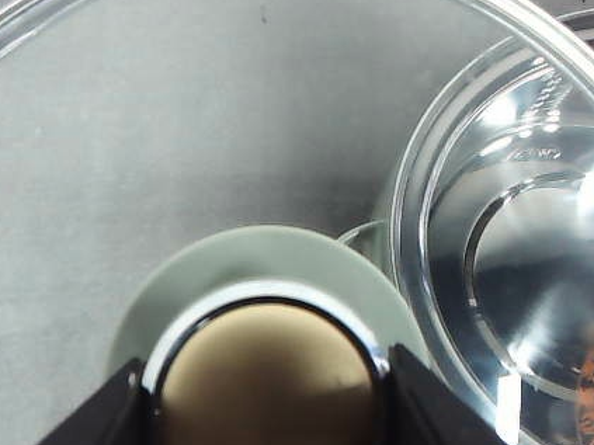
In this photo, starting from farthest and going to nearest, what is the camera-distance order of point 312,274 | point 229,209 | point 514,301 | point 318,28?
point 318,28 → point 229,209 → point 514,301 → point 312,274

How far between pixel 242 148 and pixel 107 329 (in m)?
0.158

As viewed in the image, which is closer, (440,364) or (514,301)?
(440,364)

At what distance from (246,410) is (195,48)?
42.1 centimetres

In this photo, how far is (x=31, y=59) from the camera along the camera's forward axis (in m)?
0.493

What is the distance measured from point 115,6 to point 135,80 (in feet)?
0.228

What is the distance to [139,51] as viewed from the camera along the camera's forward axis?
0.491 meters

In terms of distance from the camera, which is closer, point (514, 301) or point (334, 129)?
point (514, 301)

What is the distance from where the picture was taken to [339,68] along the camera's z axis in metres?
0.477

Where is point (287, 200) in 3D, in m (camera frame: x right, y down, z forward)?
(-0.007, -0.016, 0.451)

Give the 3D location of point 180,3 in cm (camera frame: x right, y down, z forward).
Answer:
(-9.2, -17.4, 50.2)

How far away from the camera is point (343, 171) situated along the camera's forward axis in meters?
0.455

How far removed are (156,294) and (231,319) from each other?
27 mm

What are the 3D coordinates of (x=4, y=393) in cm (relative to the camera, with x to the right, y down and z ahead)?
(-19.4, 11.4, 42.2)

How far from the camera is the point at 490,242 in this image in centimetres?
40.0

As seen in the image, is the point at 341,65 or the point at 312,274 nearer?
the point at 312,274

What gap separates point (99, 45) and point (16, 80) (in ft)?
0.227

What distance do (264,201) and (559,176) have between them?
0.627 ft

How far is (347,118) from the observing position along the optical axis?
46.6 cm

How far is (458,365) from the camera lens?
0.980 ft

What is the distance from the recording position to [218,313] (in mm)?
111

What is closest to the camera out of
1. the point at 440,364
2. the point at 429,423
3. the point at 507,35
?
the point at 429,423

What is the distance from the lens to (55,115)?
47.8 cm
